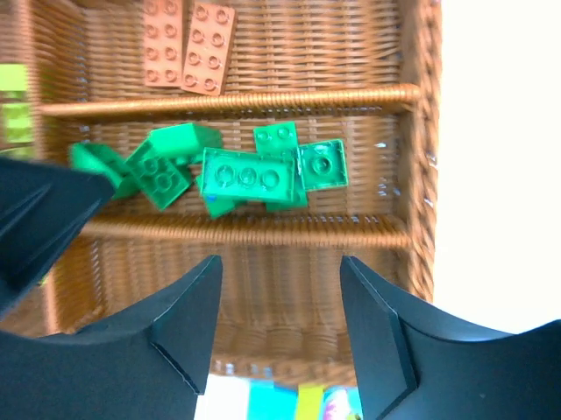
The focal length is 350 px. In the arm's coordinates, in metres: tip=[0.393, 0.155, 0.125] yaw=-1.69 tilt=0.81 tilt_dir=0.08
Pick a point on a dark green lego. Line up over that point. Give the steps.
Dark green lego: pixel (322, 159)
Where the gripper would land: (304, 240)
Gap right in the picture ≈ 0.009 m
Gap up in the picture ≈ 0.053 m
Picture right, in the arm's axes = (cos(yaw), sin(yaw)) = (cos(-1.69), sin(-1.69)) = (-0.119, -0.993)
Picture up, in the arm's axes = (-sin(yaw), cos(yaw)) = (0.993, -0.119)
Move = gap right · picture right + gap up · picture up = 0.009 · (-0.119, -0.993) + 0.053 · (0.993, -0.119) = (0.052, -0.015) m
Goal = tip + move = (0.393, 0.155) + (0.052, -0.015) = (0.445, 0.140) m
Distance to move = √(0.052² + (-0.015)²) = 0.054 m
Lined up to begin with (within 0.02 m)? 0.054 ≥ 0.02, so no
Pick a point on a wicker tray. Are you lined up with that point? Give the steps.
Wicker tray: pixel (347, 69)
Where the gripper would land: (304, 240)
Gap right in the picture ≈ 0.026 m
Gap up in the picture ≈ 0.121 m
Picture right, in the arm's axes = (cos(yaw), sin(yaw)) = (cos(-1.69), sin(-1.69)) = (-0.119, -0.993)
Picture up, in the arm's axes = (-sin(yaw), cos(yaw)) = (0.993, -0.119)
Move = gap right · picture right + gap up · picture up = 0.026 · (-0.119, -0.993) + 0.121 · (0.993, -0.119) = (0.117, -0.040) m
Goal = tip + move = (0.393, 0.155) + (0.117, -0.040) = (0.510, 0.115) m
Distance to move = √(0.117² + (-0.040)²) = 0.124 m
Lined up (within 0.02 m)? 0.124 ≥ 0.02, so no
